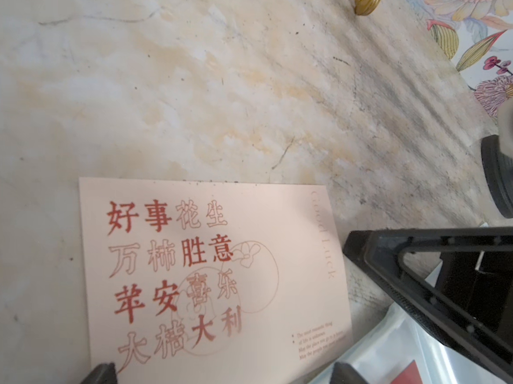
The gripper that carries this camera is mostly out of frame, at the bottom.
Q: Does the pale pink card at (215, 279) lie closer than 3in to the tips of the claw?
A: Yes
